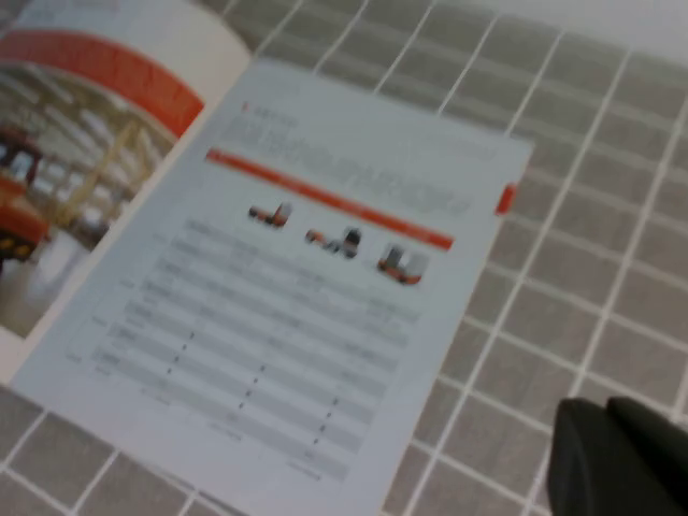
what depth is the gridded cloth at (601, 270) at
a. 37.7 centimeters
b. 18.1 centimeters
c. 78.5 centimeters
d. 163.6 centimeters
a.
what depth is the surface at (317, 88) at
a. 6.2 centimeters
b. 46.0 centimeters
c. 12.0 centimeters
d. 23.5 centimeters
b.
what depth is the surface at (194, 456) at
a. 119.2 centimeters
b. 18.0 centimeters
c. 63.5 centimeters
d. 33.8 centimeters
d.
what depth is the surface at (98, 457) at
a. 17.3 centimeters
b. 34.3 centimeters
b.
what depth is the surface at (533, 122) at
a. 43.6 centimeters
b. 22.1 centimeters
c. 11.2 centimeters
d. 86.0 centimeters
a.
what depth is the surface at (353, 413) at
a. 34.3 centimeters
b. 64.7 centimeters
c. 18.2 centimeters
a.
